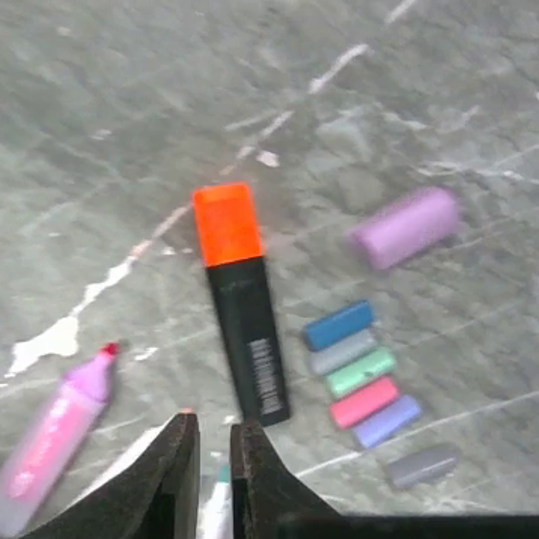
[request] Compared to 5 centimetres, is the orange cap at pixel (231, 244) wider?
[reply] no
[request] Work out how long the pale purple cap at pixel (417, 222) is.
[reply] 4.4 centimetres
[request] What would you say the width of the pale purple cap at pixel (417, 222) is?
[reply] 2.3 centimetres
[request] the depth at the pink highlighter?
[reply] 29.3 centimetres
[request] How far is the pink highlighter at pixel (30, 470) located from the orange cap at pixel (231, 244)?
[reply] 13.5 centimetres
